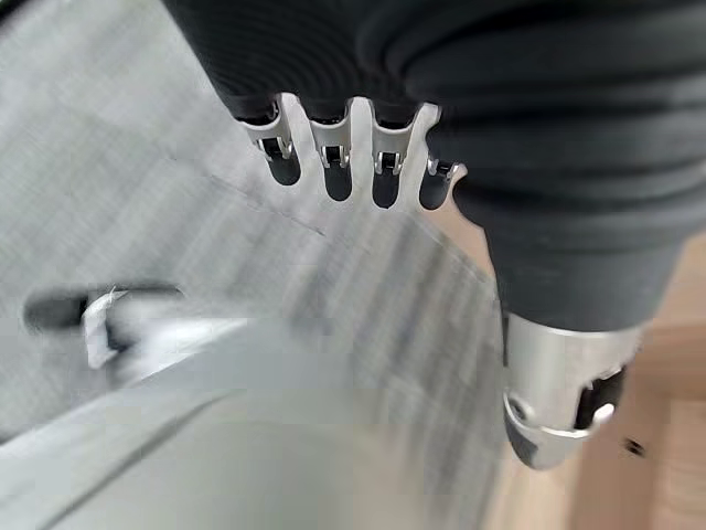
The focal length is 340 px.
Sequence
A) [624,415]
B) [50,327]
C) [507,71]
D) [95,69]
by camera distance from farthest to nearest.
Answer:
[624,415] → [95,69] → [50,327] → [507,71]

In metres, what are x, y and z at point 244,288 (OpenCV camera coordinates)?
(-0.204, 0.007, 0.604)

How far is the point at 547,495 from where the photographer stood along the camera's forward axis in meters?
0.64

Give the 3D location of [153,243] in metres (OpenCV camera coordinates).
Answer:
(-0.344, -0.068, 0.577)

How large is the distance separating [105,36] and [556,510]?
120.2cm

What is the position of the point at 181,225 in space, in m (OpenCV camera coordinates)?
(-0.309, -0.101, 0.597)

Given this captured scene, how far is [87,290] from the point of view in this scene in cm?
53.2

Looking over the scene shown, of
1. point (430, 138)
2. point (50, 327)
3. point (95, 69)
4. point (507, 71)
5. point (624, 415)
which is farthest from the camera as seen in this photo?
point (624, 415)

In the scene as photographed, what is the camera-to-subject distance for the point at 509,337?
7.4cm

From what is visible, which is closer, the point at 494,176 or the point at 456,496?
the point at 494,176

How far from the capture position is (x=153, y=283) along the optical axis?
563 mm

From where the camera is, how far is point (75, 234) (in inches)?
21.44

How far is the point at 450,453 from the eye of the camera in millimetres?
660

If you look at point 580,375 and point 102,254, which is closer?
point 580,375

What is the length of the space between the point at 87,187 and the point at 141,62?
0.27 meters

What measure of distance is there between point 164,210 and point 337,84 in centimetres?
62.0

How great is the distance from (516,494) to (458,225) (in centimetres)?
51.9

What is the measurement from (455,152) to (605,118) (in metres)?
0.02

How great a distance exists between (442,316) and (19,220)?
2.422 ft

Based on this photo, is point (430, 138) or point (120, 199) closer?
point (430, 138)

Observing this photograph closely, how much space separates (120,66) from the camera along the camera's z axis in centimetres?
63.2

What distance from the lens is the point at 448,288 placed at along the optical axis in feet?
2.43

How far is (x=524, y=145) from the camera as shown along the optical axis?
5.3 centimetres
